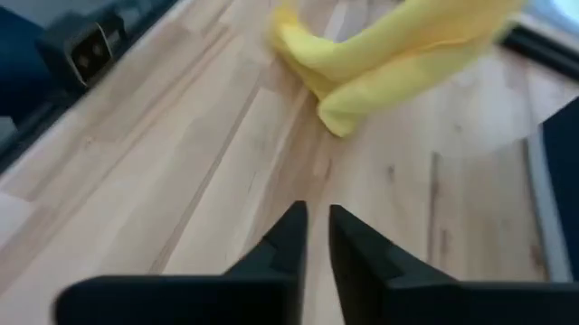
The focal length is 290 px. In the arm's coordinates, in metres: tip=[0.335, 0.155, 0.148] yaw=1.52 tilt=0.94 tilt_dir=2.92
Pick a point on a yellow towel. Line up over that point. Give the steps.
Yellow towel: at (365, 72)
Spot straight below the gripper: (262, 285)
Gap right in the image: about 0.078 m
Gap up in the image: about 0.181 m
Image right, in the arm's axes = (cos(yaw), sin(yaw)) = (cos(1.52), sin(1.52)) = (0.051, 0.999)
Image up, in the arm's axes = (-sin(yaw), cos(yaw)) = (-0.999, 0.051)
Move = gap right * image right + gap up * image up = 0.078 * (0.051, 0.999) + 0.181 * (-0.999, 0.051) = (-0.177, 0.087) m
New position = tip + move = (0.335, 0.155) + (-0.177, 0.087) = (0.158, 0.242) m
Distance to move = sqrt((-0.177)^2 + 0.087^2) = 0.197 m
Lined up already (within 0.02 m)? 0.197 >= 0.02, so no
